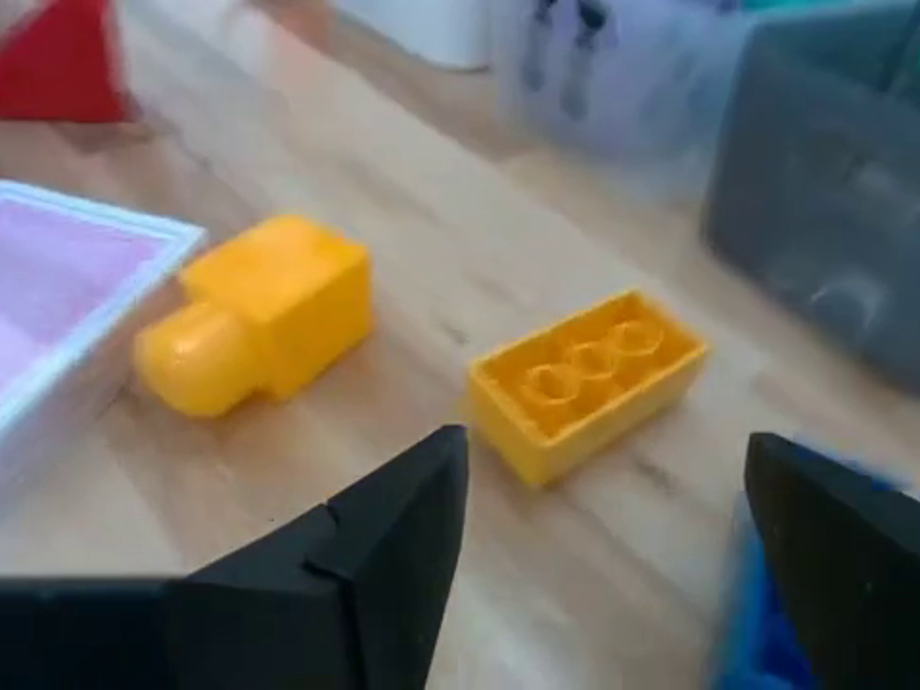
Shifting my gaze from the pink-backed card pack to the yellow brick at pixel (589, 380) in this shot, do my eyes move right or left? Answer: Right
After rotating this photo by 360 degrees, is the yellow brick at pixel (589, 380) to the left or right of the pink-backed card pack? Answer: Right
